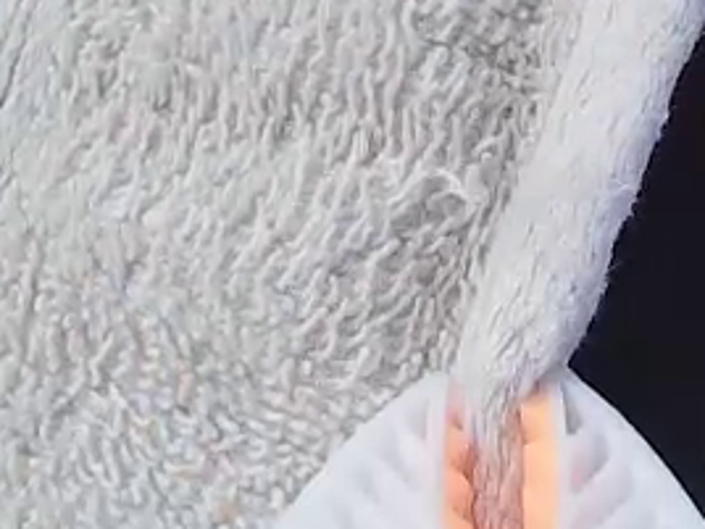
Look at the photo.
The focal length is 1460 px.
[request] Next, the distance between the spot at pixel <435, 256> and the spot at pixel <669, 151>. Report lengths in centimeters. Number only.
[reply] 2.2
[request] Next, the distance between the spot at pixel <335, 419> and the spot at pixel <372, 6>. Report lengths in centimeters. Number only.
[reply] 3.6
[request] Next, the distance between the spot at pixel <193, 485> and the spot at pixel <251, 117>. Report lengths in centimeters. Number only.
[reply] 3.2
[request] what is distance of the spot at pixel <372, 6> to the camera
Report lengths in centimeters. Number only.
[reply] 12.5
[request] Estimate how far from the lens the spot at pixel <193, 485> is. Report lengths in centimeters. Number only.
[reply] 12.3
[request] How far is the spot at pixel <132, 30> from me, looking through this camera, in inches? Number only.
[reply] 5.1
